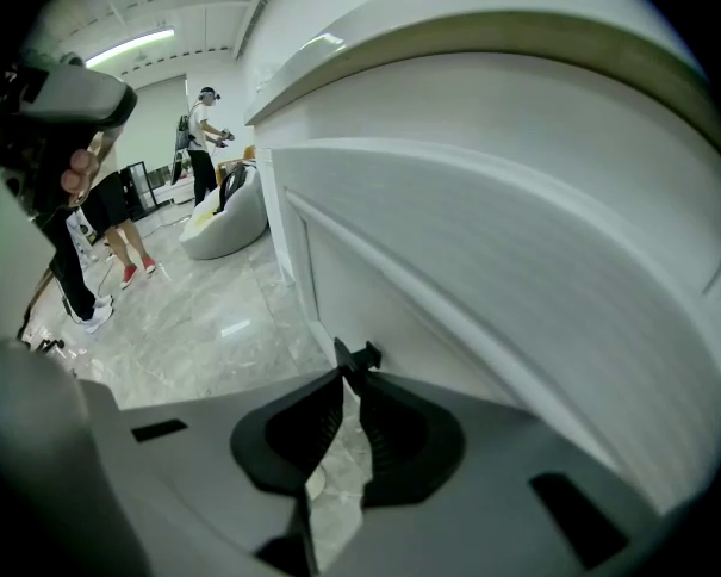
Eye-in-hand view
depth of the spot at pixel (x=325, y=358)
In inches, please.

26.7 in

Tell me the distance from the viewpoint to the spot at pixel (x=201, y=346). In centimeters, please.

66.7 cm

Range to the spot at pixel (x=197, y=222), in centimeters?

118.0 cm

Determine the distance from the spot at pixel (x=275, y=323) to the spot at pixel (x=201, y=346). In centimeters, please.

38.9 cm

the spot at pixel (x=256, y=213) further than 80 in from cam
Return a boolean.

false

